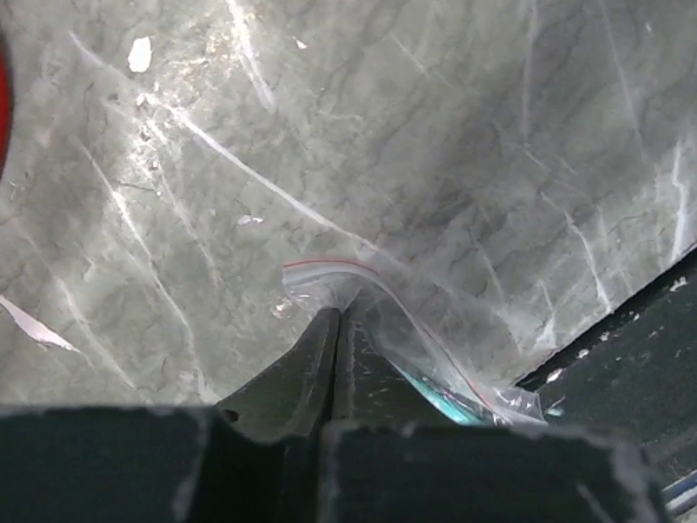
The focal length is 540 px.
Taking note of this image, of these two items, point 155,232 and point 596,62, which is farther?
point 155,232

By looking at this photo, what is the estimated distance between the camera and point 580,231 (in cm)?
13.7

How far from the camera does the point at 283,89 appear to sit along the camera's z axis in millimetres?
128

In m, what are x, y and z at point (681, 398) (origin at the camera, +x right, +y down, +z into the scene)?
(0.097, 0.040, 0.154)

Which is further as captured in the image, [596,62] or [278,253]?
[278,253]

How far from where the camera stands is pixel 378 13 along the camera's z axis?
0.119 m

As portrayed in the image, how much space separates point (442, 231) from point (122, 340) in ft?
0.323

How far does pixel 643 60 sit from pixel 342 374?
0.319 feet

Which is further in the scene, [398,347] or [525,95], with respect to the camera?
[398,347]

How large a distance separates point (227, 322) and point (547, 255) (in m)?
0.090

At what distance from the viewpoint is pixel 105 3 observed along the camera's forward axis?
0.123m

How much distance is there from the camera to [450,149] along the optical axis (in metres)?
0.131

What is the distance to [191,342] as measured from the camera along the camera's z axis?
16.0cm

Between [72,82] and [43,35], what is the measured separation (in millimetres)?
12

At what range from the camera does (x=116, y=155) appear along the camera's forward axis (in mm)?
137

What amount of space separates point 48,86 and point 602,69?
13.1 cm

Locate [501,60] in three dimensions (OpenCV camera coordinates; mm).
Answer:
(35, -46, 121)

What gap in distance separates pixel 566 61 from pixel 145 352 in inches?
5.45

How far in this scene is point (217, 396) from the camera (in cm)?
16.7

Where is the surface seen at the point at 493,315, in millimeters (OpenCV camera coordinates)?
(40, 15, 149)

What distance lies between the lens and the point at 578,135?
0.127 m
